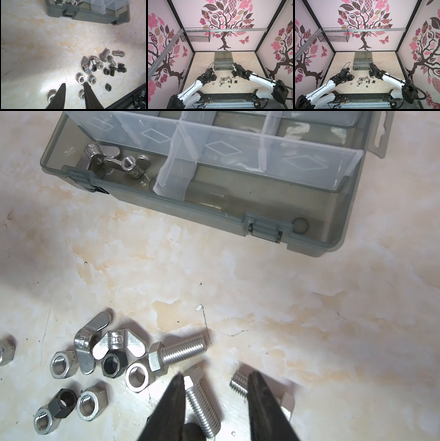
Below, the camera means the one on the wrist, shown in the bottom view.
<question>Sideways move to line up with the silver screw located at column 202, row 408, please.</question>
<answer>10 mm to the left</answer>
<question>How far in the gripper's pointing direction does the silver screw located at column 202, row 408 lie beyond the fingertips?</question>
<answer>51 mm</answer>
